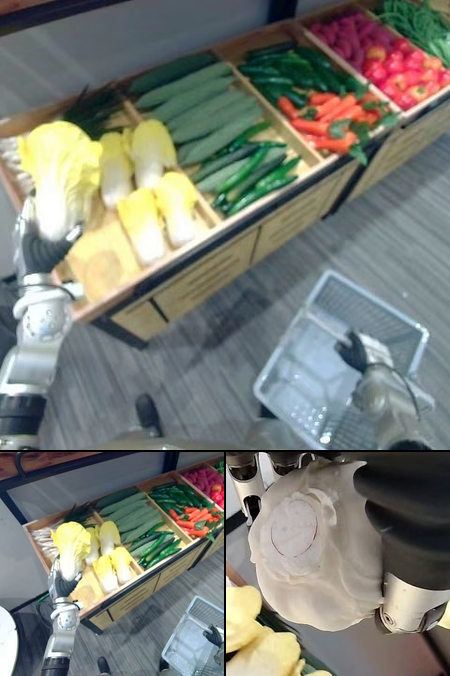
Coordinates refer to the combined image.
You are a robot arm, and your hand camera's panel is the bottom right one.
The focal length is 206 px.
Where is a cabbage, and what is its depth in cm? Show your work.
Location: (313, 571)
Edges: (298, 470), (333, 631)
Span in pixels = √((333 - 298)² + (631 - 470)²) = 165 px
True span ≈ 8.0 cm
Depth = focal length × true span / span in pixels = 206 × 8.0 / 165 = 10.0 cm
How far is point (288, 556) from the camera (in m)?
0.094
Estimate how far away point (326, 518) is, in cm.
8.7
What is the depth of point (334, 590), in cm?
9.3
